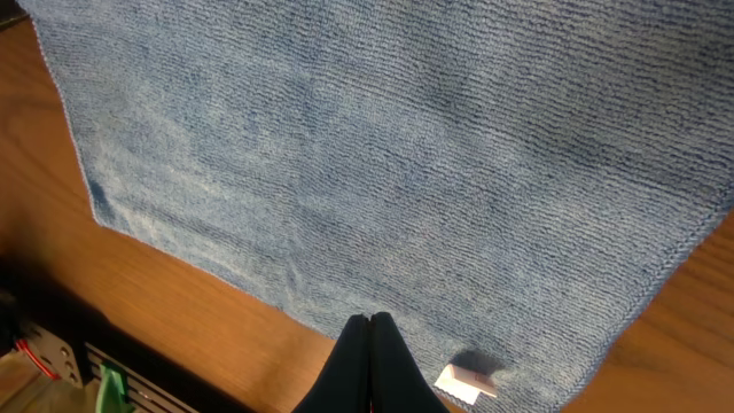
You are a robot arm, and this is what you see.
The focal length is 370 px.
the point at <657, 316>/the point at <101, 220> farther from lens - The point at <101, 220>.
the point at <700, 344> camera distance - 13.8 centimetres.
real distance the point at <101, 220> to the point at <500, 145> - 26.4 centimetres.
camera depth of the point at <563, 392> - 17.1 centimetres.
